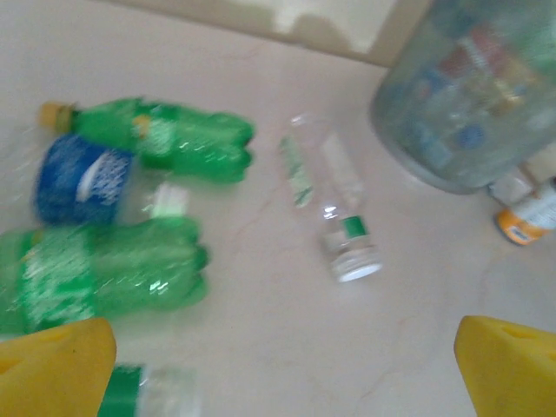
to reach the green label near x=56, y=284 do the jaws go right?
Nope.
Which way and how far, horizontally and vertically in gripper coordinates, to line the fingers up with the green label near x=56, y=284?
You'd move 113 millimeters to the left and 36 millimeters down.
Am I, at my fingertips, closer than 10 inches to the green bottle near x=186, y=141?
Yep.
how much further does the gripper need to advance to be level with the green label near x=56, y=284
Close to 66 millimeters.
